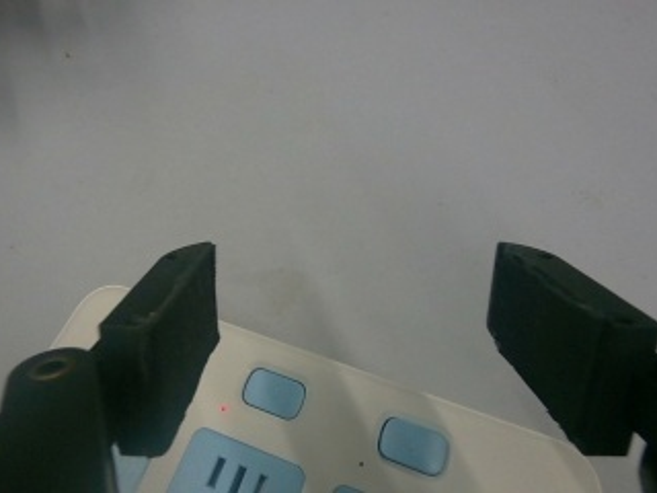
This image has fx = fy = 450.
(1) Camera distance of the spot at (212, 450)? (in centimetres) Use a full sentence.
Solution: The spot at (212, 450) appears at a camera distance of 12.3 cm.
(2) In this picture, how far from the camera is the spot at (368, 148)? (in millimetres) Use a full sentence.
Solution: The distance from the camera to the spot at (368, 148) is 216 mm.
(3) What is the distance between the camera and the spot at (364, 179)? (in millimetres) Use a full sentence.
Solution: Relative to the camera, the spot at (364, 179) sits at a depth of 206 mm.
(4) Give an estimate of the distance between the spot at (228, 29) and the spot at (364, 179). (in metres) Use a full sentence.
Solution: The straight-line distance between the spot at (228, 29) and the spot at (364, 179) is 0.139 m.
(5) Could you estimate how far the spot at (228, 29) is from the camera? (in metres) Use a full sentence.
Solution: Along the camera's viewing axis, the spot at (228, 29) is 0.266 m out.
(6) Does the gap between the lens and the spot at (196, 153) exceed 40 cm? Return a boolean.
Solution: false
